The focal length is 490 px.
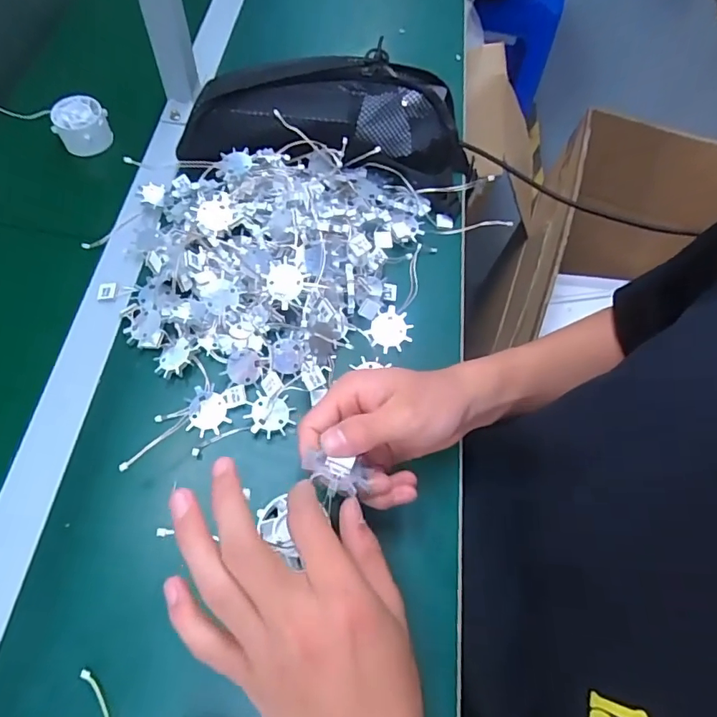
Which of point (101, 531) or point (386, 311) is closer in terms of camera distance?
point (101, 531)

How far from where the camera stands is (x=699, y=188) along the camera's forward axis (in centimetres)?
91.2

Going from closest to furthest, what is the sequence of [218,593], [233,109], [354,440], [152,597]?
[218,593]
[354,440]
[152,597]
[233,109]

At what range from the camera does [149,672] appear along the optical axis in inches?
12.64

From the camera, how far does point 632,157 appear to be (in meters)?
0.858

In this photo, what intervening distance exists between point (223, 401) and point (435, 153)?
324 mm

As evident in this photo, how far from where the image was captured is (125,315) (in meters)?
0.400

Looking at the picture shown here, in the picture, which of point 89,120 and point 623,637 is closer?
point 623,637

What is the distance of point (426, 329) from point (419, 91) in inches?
9.14

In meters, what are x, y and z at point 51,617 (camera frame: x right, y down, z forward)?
(-0.204, 0.170, 0.321)

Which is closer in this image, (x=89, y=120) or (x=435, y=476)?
(x=435, y=476)

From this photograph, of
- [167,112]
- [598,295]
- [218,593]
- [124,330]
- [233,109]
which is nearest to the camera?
[218,593]

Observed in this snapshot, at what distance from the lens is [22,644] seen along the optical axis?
1.022ft

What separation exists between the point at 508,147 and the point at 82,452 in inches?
62.63

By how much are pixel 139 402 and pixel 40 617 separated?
0.154 meters

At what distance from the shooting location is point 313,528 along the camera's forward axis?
0.250 metres

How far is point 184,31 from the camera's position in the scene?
18.29 inches

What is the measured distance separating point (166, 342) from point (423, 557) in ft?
0.847

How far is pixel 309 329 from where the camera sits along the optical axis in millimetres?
388

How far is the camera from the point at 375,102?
1.526 ft

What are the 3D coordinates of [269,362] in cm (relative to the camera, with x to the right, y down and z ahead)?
(-7.5, 0.2, 40.0)

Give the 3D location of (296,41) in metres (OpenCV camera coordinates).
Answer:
(-0.120, -0.595, 0.876)
